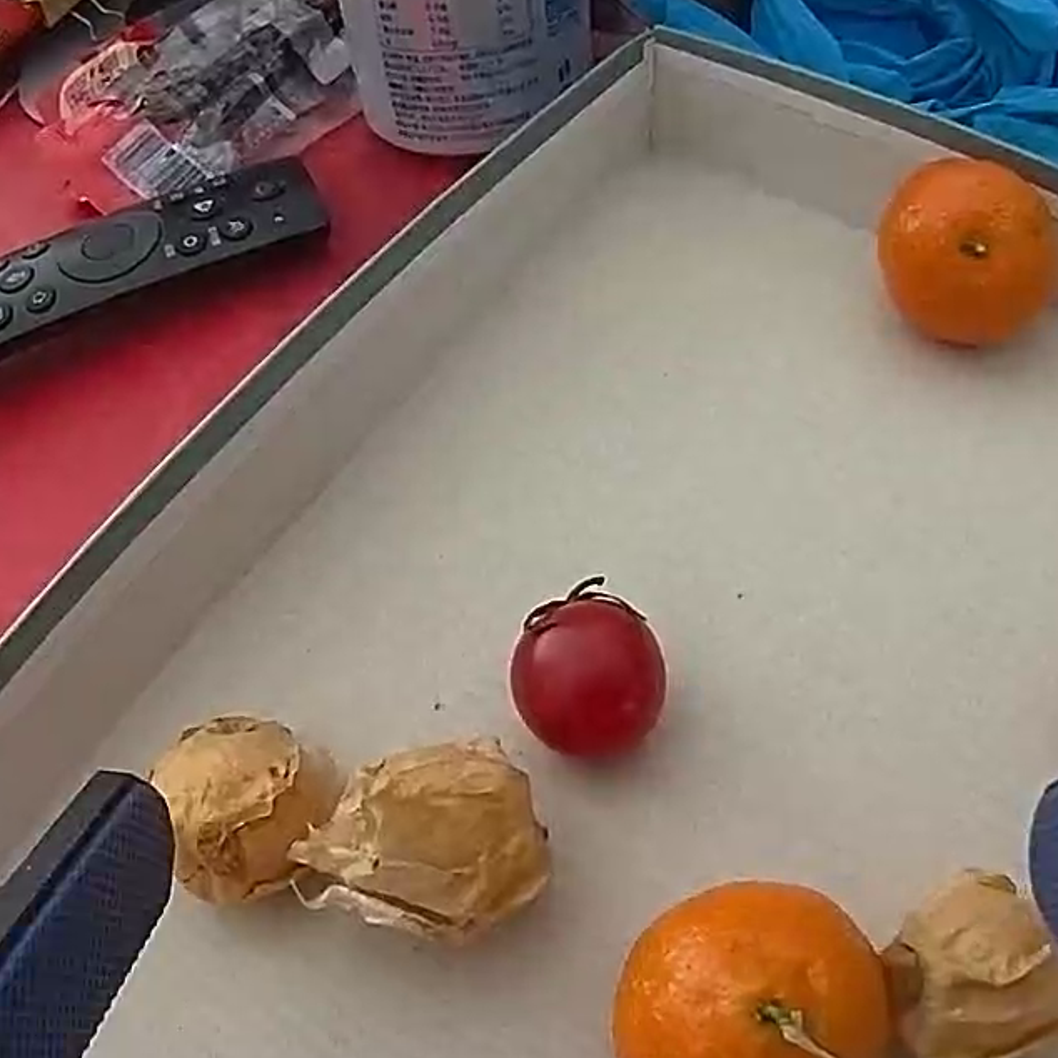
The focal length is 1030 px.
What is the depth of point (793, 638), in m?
0.165
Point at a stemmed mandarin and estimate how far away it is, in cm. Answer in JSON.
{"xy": [751, 1013], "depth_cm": 10.2}
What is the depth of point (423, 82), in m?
0.226
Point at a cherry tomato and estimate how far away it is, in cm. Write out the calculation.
Position in the image: (588, 680)
Endpoints: (549, 601), (629, 755)
Apparent size = √((629 - 549)² + (755 - 601)²) = 174 px
Physical size ≈ 2.5 cm
Distance from the camera = focal length × physical size / apparent size = 1030 × 2.5 / 174 = 14.8 cm
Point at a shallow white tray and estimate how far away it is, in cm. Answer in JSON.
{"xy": [459, 221], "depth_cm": 18.8}
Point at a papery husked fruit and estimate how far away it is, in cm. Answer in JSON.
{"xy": [977, 972], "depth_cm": 10.9}
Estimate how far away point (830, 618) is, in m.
0.167
